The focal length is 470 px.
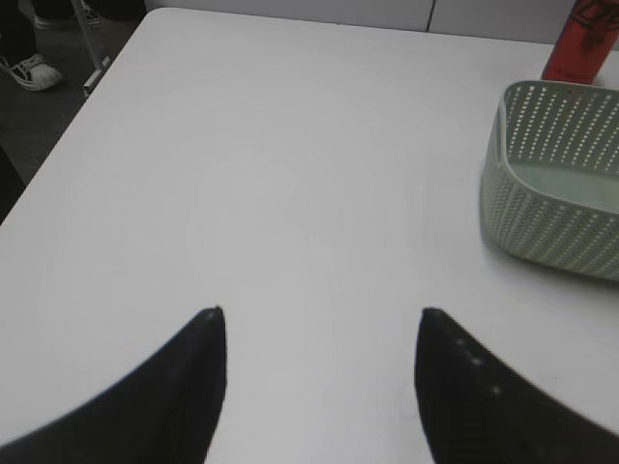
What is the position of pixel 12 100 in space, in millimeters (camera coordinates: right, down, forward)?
(-1072, -424, 1709)

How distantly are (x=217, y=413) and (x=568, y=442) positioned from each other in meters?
0.08

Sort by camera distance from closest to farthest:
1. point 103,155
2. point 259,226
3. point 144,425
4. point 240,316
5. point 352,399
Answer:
1. point 144,425
2. point 352,399
3. point 240,316
4. point 259,226
5. point 103,155

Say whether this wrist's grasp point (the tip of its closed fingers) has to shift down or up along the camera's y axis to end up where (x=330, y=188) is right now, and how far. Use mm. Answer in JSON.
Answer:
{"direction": "up", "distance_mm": 62}

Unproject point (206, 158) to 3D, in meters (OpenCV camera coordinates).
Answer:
(-0.111, -0.064, 0.499)

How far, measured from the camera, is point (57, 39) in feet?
6.49

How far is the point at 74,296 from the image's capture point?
39.2 centimetres

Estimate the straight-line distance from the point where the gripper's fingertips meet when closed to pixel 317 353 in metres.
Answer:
0.25

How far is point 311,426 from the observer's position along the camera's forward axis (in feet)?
1.07

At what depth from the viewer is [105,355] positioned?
35.9cm

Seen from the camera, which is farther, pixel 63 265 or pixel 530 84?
pixel 530 84

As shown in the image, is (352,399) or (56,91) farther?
(56,91)

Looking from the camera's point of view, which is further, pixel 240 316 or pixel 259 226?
pixel 259 226

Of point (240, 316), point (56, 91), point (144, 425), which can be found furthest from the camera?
point (56, 91)

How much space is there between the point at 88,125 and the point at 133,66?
4.70 inches

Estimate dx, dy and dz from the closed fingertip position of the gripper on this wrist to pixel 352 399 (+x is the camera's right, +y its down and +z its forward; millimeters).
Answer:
(26, 96, 218)

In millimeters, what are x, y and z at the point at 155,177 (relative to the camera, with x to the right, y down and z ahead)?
(-159, -42, 481)

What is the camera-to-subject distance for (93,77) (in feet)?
5.55

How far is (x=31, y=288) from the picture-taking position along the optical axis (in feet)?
1.30

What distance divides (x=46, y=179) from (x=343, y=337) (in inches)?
13.30

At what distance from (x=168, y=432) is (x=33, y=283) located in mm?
384

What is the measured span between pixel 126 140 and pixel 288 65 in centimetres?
22.6

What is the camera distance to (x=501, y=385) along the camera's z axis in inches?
3.24

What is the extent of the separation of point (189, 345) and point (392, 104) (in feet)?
1.66

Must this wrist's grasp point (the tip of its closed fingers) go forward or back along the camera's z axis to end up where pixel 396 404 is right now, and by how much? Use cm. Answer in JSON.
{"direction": "forward", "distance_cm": 21.6}

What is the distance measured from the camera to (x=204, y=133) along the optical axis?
52.4cm

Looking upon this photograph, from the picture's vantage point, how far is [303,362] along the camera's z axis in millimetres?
355
